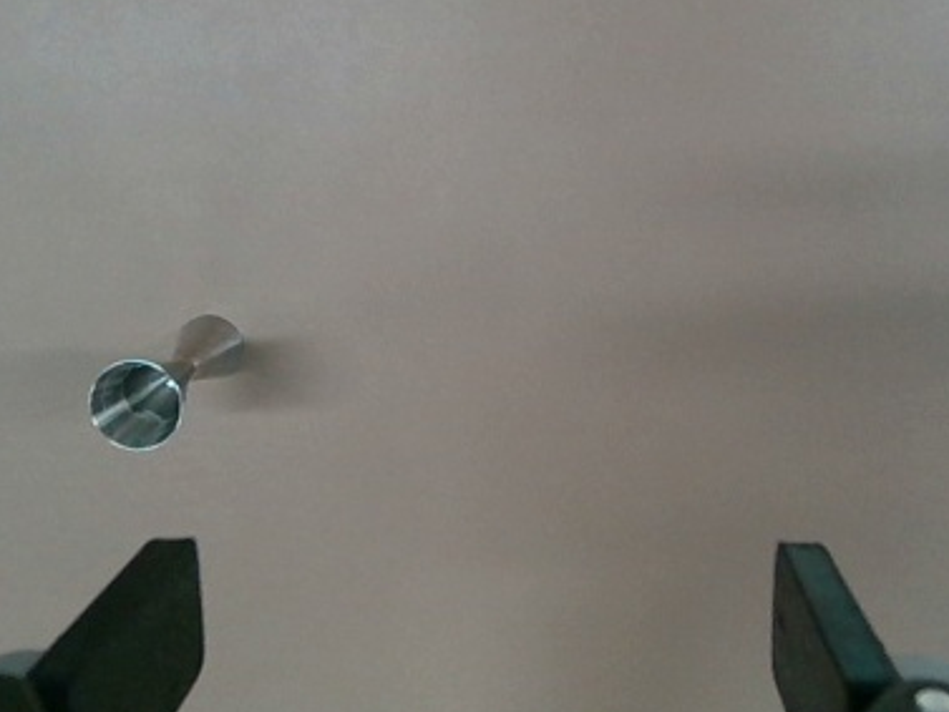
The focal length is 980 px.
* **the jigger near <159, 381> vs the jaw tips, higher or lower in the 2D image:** higher
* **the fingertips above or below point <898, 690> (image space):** above
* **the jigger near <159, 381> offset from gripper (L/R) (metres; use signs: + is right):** -0.20
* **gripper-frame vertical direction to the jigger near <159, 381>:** down
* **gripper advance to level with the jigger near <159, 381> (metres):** 0.35
